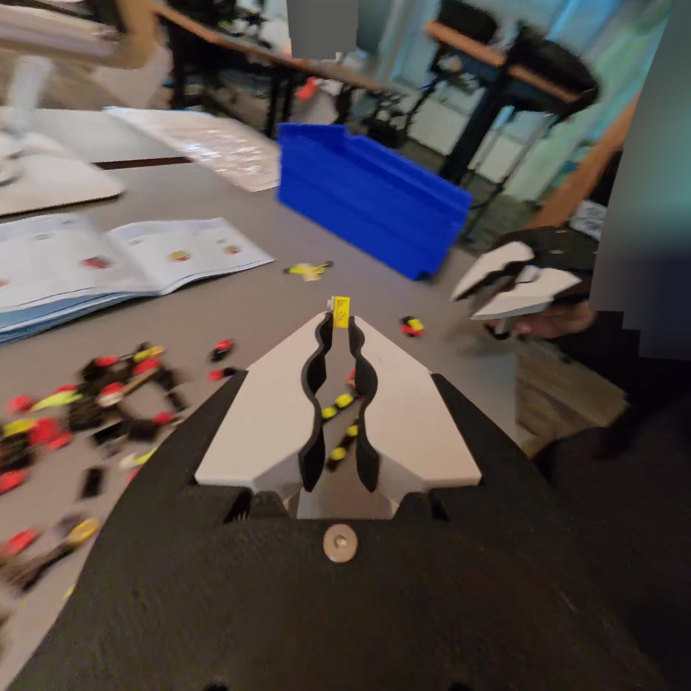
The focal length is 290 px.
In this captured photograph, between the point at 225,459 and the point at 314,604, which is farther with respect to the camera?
the point at 225,459

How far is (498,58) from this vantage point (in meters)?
1.165

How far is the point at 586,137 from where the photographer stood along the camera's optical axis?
3.858 meters

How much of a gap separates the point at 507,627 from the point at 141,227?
1.280 feet

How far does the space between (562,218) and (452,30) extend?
5.425 feet

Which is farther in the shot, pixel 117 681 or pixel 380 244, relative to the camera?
pixel 380 244

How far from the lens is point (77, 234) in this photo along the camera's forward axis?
0.248 m

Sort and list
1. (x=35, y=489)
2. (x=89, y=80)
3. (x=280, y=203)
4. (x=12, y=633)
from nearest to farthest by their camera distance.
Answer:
(x=12, y=633) < (x=35, y=489) < (x=280, y=203) < (x=89, y=80)

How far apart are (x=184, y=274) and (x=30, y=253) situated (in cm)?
10.3

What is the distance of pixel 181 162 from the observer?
452 mm

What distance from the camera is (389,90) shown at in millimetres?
3801

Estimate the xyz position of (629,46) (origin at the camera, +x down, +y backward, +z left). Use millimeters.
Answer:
(-3797, -3678, -3601)

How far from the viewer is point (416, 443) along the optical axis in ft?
0.237

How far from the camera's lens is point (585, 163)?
208.0 centimetres

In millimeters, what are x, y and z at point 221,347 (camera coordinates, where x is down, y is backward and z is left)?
(1, -237, 102)

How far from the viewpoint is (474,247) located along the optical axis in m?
2.852

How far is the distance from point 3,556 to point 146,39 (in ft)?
1.402
